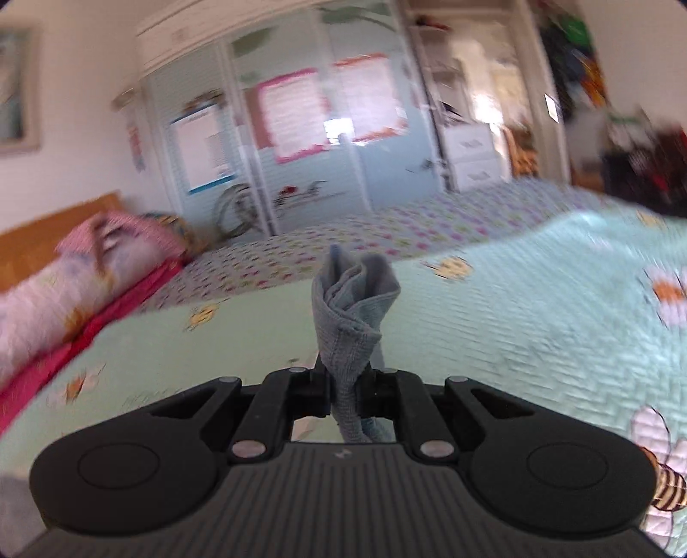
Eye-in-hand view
The surface at (360, 182) appears at a camera distance of 2.1 m.
The scene depth at the surface at (218, 267) is 1.1 m.
Relative to the camera, the surface at (252, 247) sits at a depth of 1.3 m.
Of the surface at (516, 81) and the surface at (554, 124), nearest the camera position is the surface at (554, 124).
